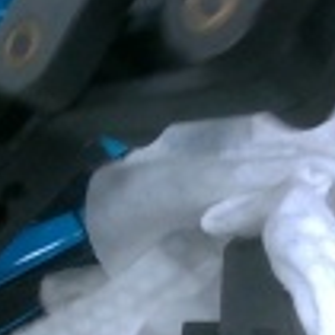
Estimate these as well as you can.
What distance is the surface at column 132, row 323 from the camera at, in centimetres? Estimated at 9.9 centimetres.
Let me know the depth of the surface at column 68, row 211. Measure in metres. That's 0.112 metres.
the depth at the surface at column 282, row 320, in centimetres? Close to 7.4 centimetres.
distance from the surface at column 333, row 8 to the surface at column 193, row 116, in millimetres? About 18 millimetres, straight-line.
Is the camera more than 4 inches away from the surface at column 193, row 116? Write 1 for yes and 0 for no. 0
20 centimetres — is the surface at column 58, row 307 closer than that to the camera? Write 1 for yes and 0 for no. 1
